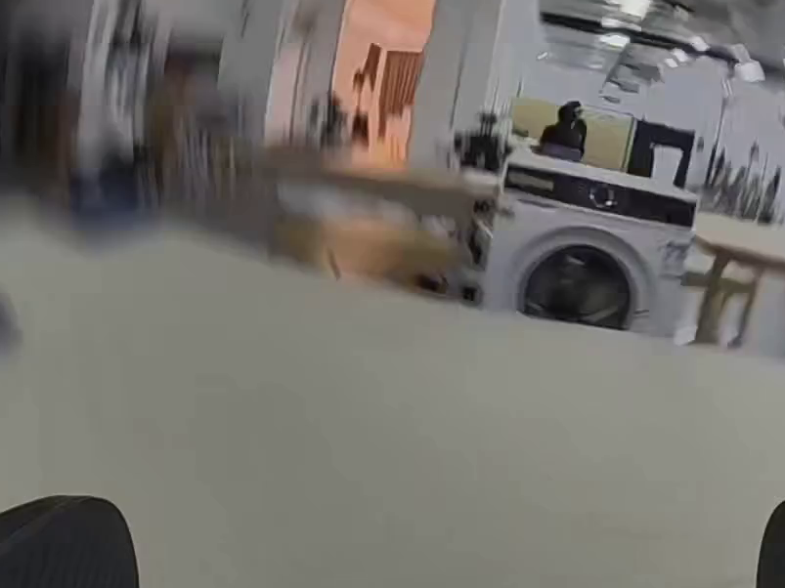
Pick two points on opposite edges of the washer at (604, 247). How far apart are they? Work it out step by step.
Real size ~ 58.6 cm
Opposite edges: (493, 227), (685, 262)
Size in the image = sqrt((685 - 493)**2 + (262 - 227)**2) = 195 px
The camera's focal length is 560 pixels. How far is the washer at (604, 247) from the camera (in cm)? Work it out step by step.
Depth = focal length * real size / size in the image = 560 * 58.6 / 195 = 168.3 cm
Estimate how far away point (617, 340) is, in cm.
96.9
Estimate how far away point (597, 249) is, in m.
1.607
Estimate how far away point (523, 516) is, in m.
0.508
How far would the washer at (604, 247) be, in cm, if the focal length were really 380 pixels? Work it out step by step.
Depth = focal length * real size / size in the image = 380 * 58.6 / 195 = 114.2 cm
